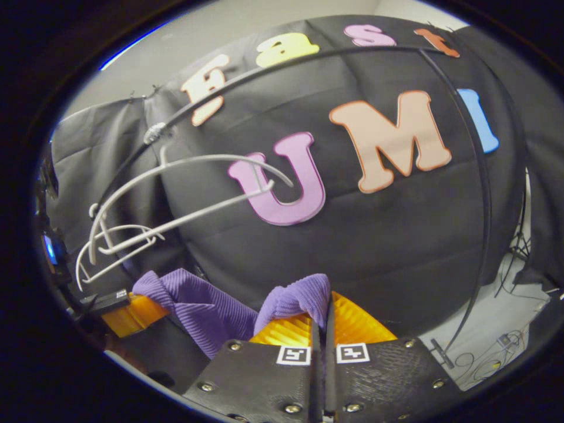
Pixel (295, 163) lies at roughly 56.6 cm from the camera.
From the camera's viewpoint, the farther of pixel (378, 79) and pixel (251, 91) is pixel (251, 91).
Along the camera's viewing axis, pixel (338, 215) is 56.9 cm out.
From the lens, pixel (425, 140) is about 41.8 cm away.
The camera sees pixel (263, 137) at a depth of 57.1 cm.
The estimated depth of pixel (472, 236) from the camera is 43.8 cm.
